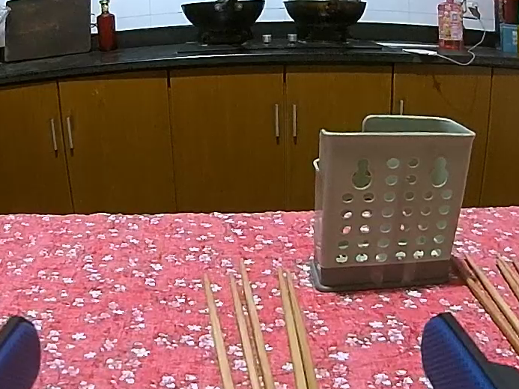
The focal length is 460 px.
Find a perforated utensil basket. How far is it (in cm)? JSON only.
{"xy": [386, 182], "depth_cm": 36.7}
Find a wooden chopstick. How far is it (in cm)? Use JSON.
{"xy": [216, 331], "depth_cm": 34.9}
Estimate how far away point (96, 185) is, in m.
1.593
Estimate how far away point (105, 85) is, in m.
1.477
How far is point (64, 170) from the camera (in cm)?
156.7
